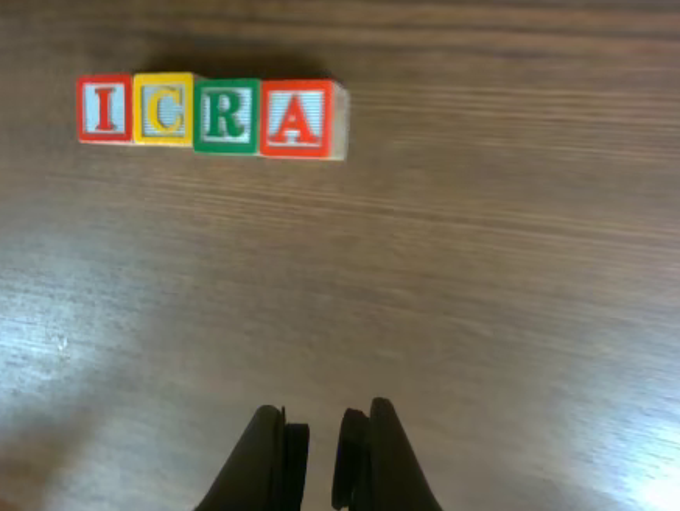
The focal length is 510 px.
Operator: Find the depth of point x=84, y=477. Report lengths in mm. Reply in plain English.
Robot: The z-distance from the camera to point x=84, y=477 is 293 millimeters.
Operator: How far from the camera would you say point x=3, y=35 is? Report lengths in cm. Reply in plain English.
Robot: Seen from the camera, point x=3, y=35 lies at a depth of 25.8 centimeters.
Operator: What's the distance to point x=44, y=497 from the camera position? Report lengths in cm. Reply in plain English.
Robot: From the lens, point x=44, y=497 is about 30.3 centimeters away.
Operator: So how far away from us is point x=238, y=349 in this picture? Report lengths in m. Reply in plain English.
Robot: Point x=238, y=349 is at a depth of 0.256 meters.
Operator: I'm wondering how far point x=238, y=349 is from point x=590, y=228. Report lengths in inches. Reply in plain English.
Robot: The direct distance between point x=590, y=228 and point x=238, y=349 works out to 6.6 inches.
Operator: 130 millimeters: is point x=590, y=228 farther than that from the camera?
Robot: Yes.
